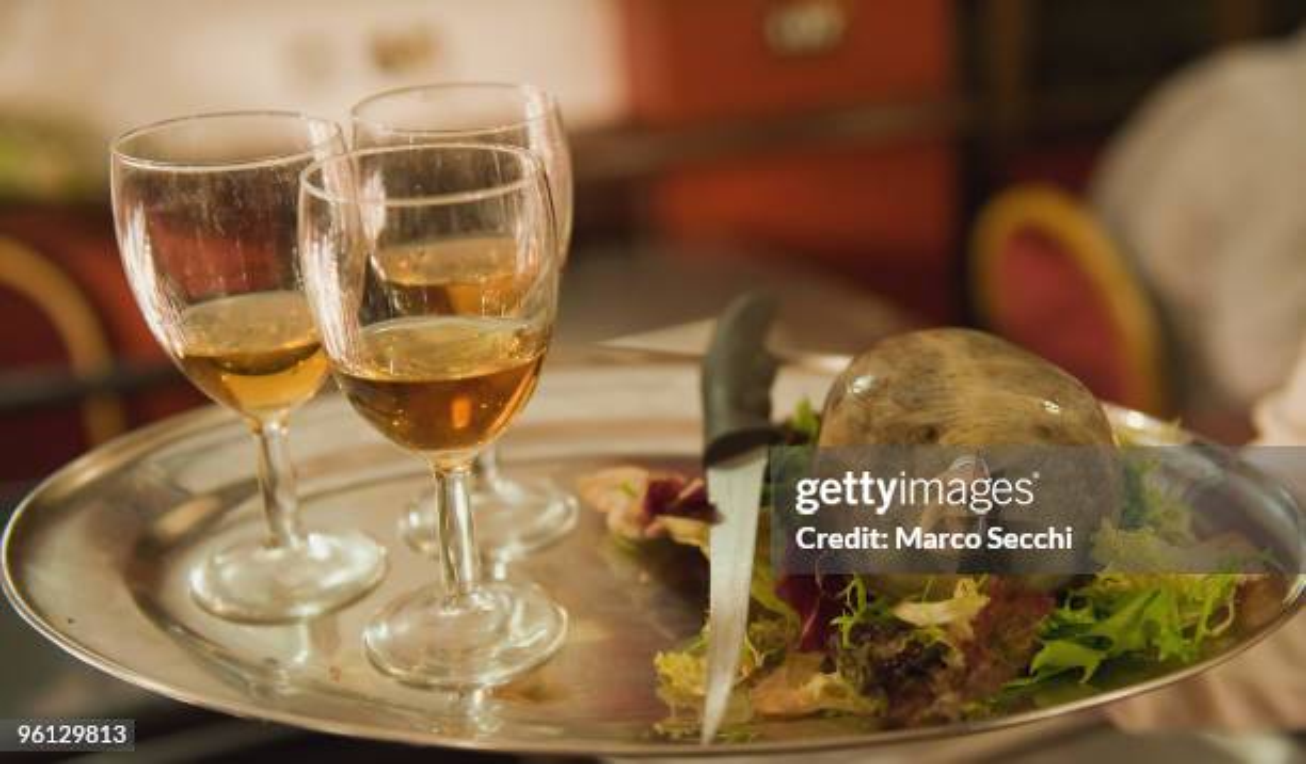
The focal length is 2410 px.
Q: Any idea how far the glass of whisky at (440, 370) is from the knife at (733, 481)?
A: Approximately 0.10 meters.
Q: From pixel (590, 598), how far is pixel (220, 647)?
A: Approximately 0.10 meters.
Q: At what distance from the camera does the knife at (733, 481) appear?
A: Approximately 0.67 meters.
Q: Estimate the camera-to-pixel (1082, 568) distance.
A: Approximately 0.62 meters.
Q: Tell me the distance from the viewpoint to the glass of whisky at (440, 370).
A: Approximately 0.61 meters.
